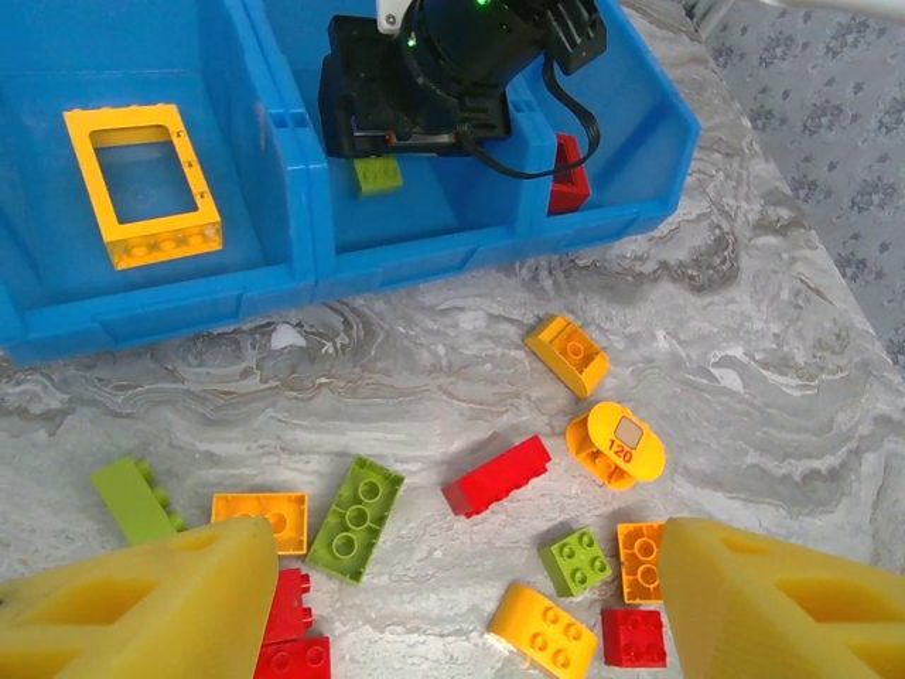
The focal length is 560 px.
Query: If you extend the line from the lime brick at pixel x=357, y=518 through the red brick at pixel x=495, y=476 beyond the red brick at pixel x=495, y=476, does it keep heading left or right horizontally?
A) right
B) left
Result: A) right
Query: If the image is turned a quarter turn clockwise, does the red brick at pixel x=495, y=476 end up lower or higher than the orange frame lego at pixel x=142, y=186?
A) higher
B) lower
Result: B) lower
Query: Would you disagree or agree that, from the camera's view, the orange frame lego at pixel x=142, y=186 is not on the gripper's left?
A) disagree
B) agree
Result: A) disagree
